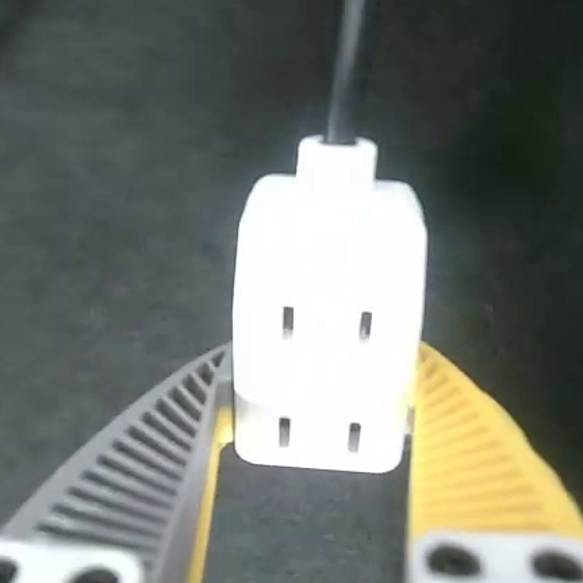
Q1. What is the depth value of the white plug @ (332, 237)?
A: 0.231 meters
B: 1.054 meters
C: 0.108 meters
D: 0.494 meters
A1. C

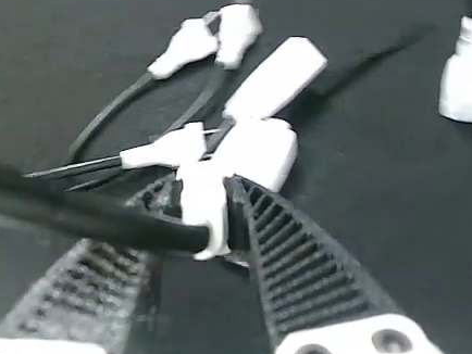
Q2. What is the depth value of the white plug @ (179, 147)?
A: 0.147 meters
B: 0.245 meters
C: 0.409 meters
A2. B

